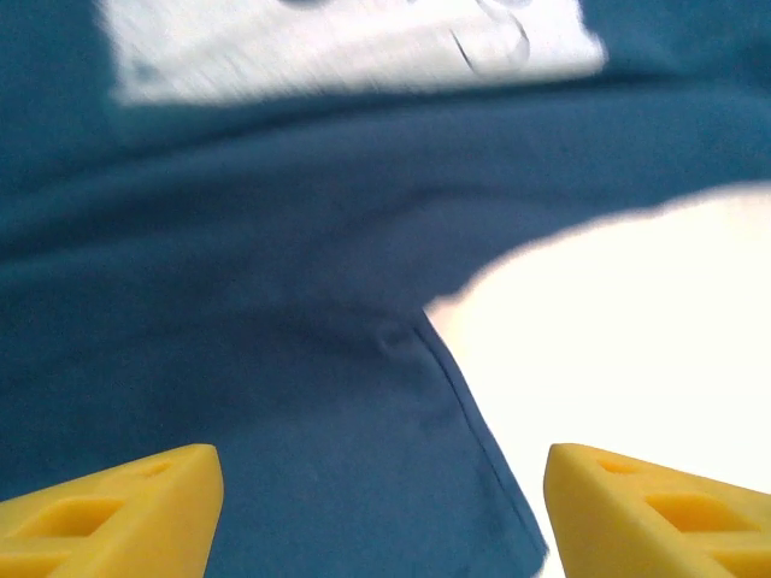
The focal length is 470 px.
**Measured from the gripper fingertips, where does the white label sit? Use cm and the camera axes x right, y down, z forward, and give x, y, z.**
(-6.3, -11.2, 5.7)

